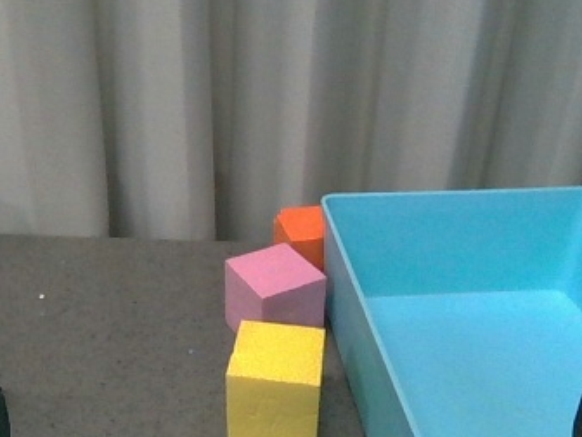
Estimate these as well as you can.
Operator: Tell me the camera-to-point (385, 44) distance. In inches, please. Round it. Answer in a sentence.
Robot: Point (385, 44) is at a depth of 27 inches.
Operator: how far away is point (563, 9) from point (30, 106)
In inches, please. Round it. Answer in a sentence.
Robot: The estimated distance from point (563, 9) to point (30, 106) is 20 inches.
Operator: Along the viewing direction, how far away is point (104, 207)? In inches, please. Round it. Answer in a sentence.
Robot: Point (104, 207) sits 28 inches from the camera.
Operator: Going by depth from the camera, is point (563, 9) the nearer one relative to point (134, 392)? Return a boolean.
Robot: false
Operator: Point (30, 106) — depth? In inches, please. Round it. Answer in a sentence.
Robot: The camera is separated from point (30, 106) by 25 inches.
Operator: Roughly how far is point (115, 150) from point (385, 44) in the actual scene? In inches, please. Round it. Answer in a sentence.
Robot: A string stretched from point (115, 150) to point (385, 44) would measure 11 inches.
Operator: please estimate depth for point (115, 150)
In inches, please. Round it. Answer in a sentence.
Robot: Along the camera's viewing axis, point (115, 150) is 28 inches out.
